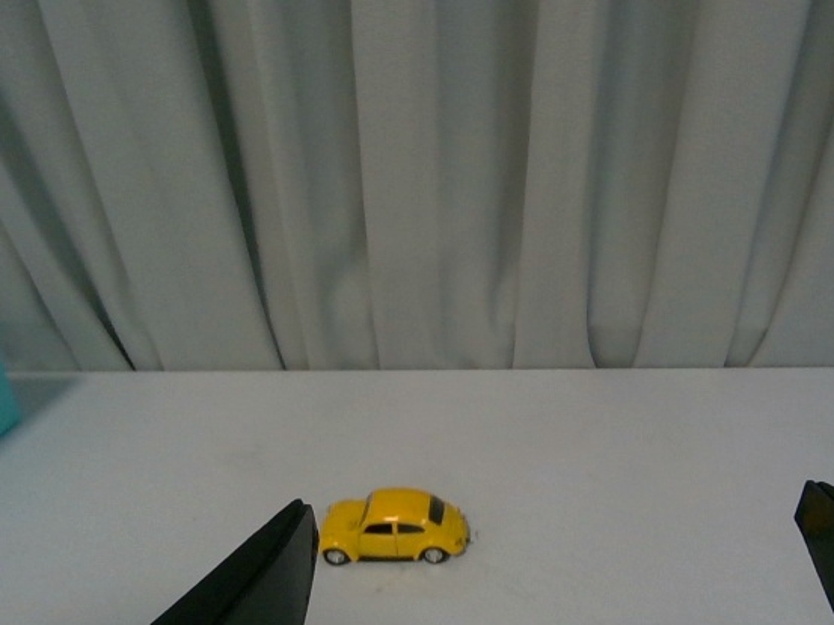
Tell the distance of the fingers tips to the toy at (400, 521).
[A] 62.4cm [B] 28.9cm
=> [B] 28.9cm
